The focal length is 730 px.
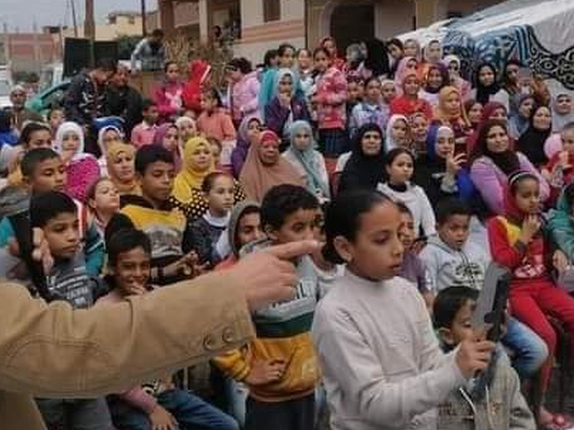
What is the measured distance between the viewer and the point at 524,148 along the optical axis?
6850mm

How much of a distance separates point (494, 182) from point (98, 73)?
6.08m

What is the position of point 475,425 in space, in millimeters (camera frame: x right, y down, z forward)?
(709, 789, 2848)

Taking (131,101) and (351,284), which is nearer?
(351,284)

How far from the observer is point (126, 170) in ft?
16.9

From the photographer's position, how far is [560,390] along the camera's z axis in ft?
14.6

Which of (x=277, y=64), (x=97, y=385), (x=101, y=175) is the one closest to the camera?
(x=97, y=385)

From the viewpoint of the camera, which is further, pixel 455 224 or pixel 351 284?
pixel 455 224

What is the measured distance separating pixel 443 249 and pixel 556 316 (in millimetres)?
757

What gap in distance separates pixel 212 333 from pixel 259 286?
10 cm

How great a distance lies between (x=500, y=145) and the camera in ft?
18.6

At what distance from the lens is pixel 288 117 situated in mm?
8108

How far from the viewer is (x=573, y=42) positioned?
9286 mm

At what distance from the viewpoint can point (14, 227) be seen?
3266mm

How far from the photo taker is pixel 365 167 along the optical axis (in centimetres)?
611

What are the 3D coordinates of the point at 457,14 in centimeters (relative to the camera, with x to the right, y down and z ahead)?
(319, -373, 1347)

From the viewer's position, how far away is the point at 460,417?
285 centimetres

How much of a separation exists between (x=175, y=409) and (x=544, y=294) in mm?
2331

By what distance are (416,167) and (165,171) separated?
2.58 metres

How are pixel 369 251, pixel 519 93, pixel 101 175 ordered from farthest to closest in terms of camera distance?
1. pixel 519 93
2. pixel 101 175
3. pixel 369 251

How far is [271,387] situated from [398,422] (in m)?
0.83

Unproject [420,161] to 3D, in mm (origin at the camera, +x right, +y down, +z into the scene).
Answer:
(1138, -458, 6230)

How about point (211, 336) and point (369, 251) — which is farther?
point (369, 251)
